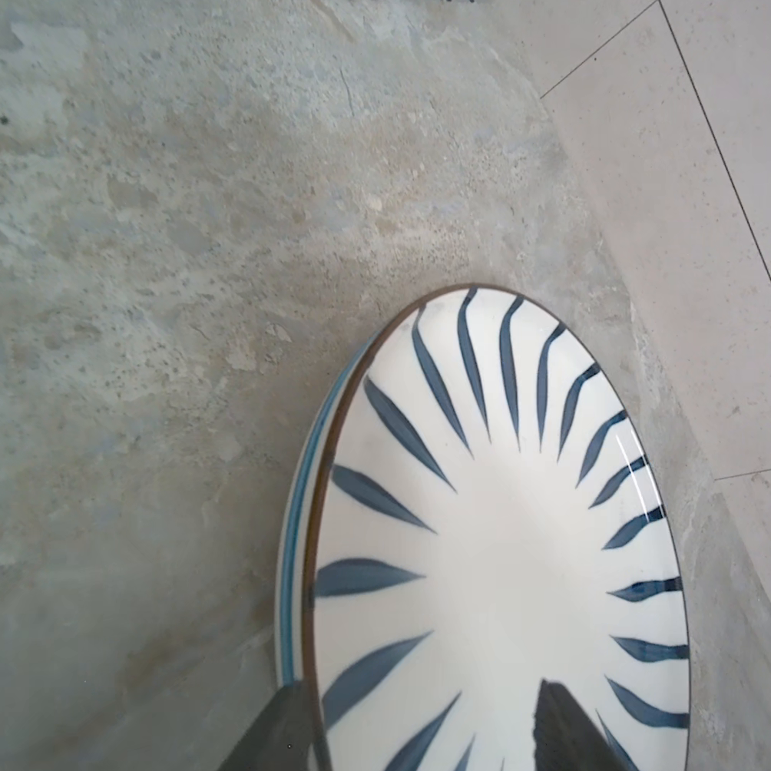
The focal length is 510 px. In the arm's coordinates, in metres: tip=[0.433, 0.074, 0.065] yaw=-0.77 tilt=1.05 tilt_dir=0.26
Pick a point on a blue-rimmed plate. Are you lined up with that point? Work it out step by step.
Blue-rimmed plate: pixel (294, 564)
Spot straight below the gripper: (317, 700)
Gap right in the picture ~ -0.011 m
Gap up in the picture ~ 0.027 m
Picture right, in the arm's axes = (cos(yaw), sin(yaw)) = (cos(-0.77), sin(-0.77)) = (0.718, -0.696)
Picture up, in the arm's axes = (-sin(yaw), cos(yaw)) = (0.696, 0.718)
Move = gap right * picture right + gap up * picture up = -0.011 * (0.718, -0.696) + 0.027 * (0.696, 0.718) = (0.011, 0.027) m
Goal = tip + move = (0.433, 0.074) + (0.011, 0.027) = (0.444, 0.101) m
Distance to move = sqrt(0.011**2 + 0.027**2) = 0.029 m
Lined up (within 0.02 m)? 0.029 >= 0.02, so no
